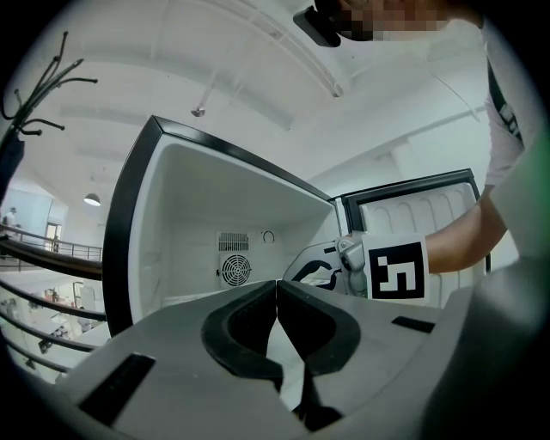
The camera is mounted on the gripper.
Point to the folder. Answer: I don't see the folder anywhere in the frame.
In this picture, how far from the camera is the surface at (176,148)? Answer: 11.6cm.
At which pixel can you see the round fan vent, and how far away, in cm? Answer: (235,271), 32.5cm
